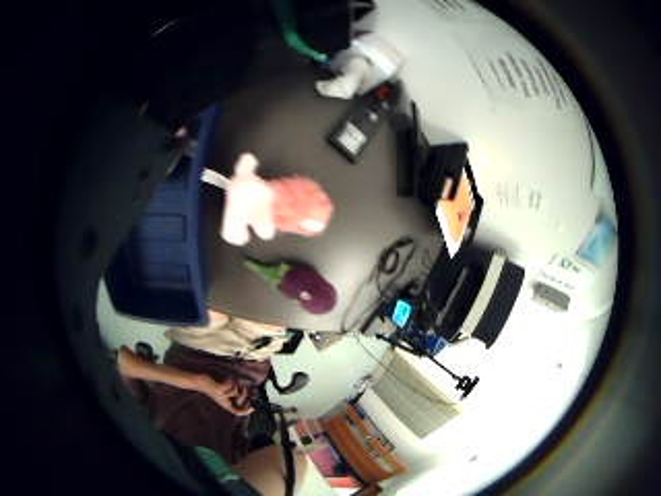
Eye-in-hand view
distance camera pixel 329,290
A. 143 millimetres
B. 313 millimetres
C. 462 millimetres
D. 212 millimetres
B
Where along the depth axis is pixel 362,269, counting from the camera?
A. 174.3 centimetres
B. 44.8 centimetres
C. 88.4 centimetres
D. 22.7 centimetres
B
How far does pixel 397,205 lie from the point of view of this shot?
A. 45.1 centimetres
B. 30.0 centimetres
A
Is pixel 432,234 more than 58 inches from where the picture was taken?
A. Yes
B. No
B
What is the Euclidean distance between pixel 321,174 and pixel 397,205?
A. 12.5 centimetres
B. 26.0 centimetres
B
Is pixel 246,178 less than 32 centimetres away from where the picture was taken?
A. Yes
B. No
A
